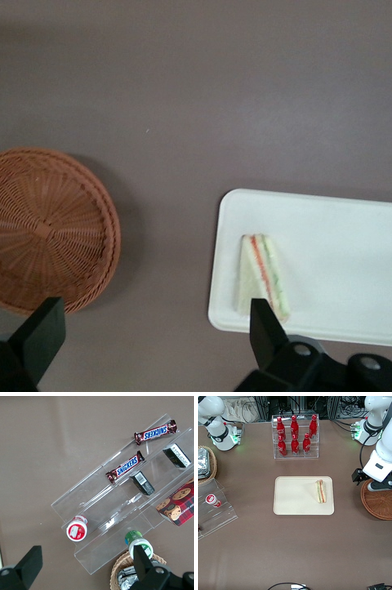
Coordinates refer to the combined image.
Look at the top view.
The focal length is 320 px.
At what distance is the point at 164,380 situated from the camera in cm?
61.0

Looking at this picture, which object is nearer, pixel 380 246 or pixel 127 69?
pixel 127 69

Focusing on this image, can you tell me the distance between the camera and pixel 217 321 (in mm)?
589

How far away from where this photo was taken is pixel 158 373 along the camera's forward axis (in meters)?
0.608

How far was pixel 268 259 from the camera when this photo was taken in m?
0.544

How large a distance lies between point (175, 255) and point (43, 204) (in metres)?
0.251

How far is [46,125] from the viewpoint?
21.29 inches

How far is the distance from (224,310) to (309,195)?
0.855 ft

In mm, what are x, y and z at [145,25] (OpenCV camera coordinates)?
(-83, -281, 522)

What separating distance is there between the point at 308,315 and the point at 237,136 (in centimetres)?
35.4

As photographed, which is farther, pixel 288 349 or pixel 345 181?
pixel 345 181

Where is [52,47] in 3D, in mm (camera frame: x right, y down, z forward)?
(-242, -250, 525)

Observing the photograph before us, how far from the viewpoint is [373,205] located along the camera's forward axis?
1.853 ft

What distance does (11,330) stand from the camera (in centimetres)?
59.3

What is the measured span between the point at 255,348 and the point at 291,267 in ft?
1.544

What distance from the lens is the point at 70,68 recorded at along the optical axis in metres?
0.529

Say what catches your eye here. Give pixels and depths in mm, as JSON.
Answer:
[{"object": "tray", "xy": [353, 254], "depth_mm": 576}, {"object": "basket", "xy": [35, 229], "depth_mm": 551}, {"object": "sandwich", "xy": [263, 278], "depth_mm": 517}]

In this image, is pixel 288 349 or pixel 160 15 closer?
pixel 288 349
